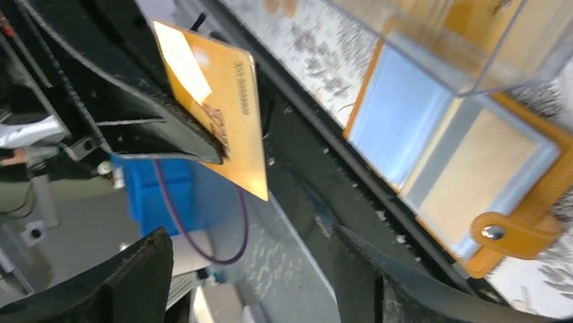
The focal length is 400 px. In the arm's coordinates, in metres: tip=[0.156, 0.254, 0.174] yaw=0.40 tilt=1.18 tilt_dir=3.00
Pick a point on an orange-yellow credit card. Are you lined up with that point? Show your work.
Orange-yellow credit card: pixel (210, 67)
Where the gripper would land, going straight down: (514, 168)
Error right in the image ≈ -0.034 m
Error up in the image ≈ 0.057 m
Image right, in the arm's axes = (cos(yaw), sin(yaw)) = (cos(0.40), sin(0.40)) = (0.921, 0.389)
Image up, in the arm's axes = (-sin(yaw), cos(yaw)) = (-0.389, 0.921)
Move = error right × image right + error up × image up = -0.034 × (0.921, 0.389) + 0.057 × (-0.389, 0.921) = (-0.053, 0.039) m
Goal = tip + move = (0.156, 0.254) + (-0.053, 0.039) = (0.103, 0.293) m
Length of the move = √((-0.053)² + 0.039²) = 0.066 m
Lined up (within 0.02 m)? 0.066 ≥ 0.02, so no
